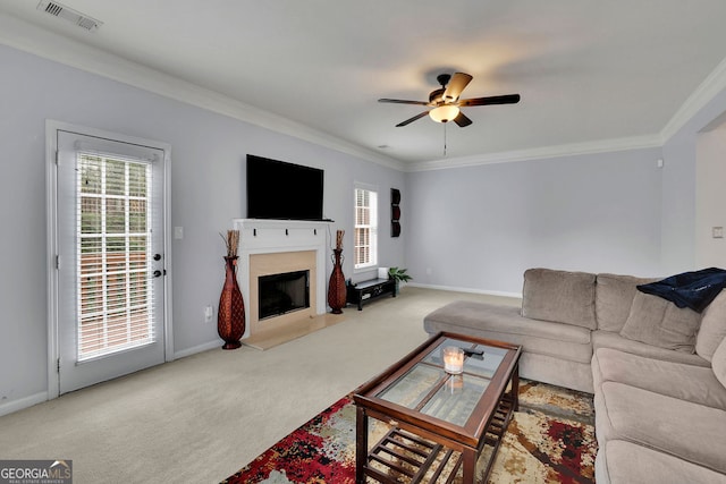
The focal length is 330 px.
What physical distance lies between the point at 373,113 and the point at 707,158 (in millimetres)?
3663

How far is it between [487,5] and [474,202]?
185 inches

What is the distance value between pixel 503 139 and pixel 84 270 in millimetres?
5450

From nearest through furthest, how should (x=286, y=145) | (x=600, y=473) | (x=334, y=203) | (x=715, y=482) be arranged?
(x=715, y=482) → (x=600, y=473) → (x=286, y=145) → (x=334, y=203)

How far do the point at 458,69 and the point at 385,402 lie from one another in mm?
2773

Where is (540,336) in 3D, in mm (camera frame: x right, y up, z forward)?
(1425, -756, 2656)

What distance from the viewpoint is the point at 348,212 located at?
555cm

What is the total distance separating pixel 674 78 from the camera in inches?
121

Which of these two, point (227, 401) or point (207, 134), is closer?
point (227, 401)

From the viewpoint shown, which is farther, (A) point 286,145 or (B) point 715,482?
(A) point 286,145

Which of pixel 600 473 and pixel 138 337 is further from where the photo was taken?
pixel 138 337

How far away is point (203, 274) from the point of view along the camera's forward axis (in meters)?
3.47

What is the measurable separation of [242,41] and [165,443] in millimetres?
2791

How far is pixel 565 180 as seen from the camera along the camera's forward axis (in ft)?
18.6

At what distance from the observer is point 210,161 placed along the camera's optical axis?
11.5 ft

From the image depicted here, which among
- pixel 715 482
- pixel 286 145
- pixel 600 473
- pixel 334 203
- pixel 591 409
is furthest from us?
pixel 334 203

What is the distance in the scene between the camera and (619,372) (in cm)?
190

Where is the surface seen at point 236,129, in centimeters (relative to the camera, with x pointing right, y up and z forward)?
(-144, 128, 376)

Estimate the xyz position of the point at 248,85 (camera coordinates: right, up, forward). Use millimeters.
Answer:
(-1134, 1557, 3291)

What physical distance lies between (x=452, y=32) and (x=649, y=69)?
1969 millimetres

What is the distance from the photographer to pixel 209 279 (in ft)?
11.6

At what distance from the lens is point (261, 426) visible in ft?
7.00

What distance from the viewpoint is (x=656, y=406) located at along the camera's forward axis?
1.51m
